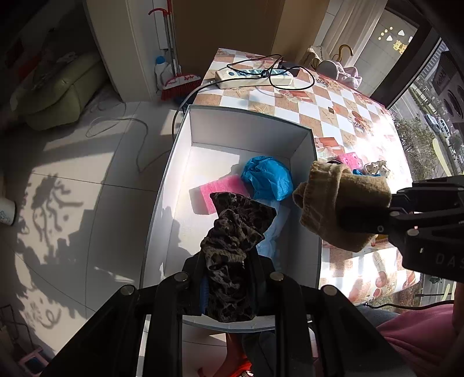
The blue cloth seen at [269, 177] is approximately 6 cm in width.
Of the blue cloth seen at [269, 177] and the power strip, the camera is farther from the power strip.
